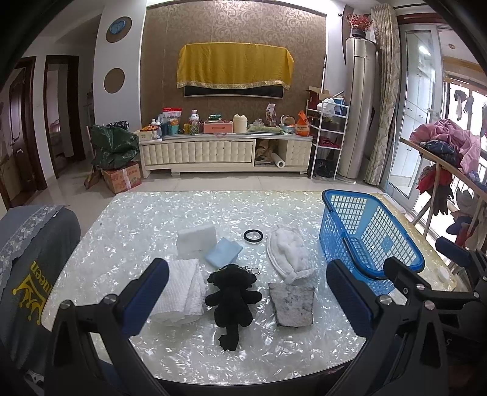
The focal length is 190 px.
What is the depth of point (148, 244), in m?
0.418
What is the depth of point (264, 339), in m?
0.251
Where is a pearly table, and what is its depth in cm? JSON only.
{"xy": [127, 231], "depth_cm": 44.6}
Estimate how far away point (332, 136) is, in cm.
173.8
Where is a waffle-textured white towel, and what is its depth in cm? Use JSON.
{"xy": [182, 292], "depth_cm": 25.9}
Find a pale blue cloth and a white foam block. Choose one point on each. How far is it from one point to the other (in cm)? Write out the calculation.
Pale blue cloth: at (223, 251), depth ≈ 39.8 cm
White foam block: at (196, 242), depth ≈ 40.5 cm
Difference across the image ≈ 6.6 cm
Depth difference = 40.5 - 39.8 = 0.7 cm
Total distance = √(difference across the image² + depth difference²) = √(6.6² + 0.7²) = 6.6 cm
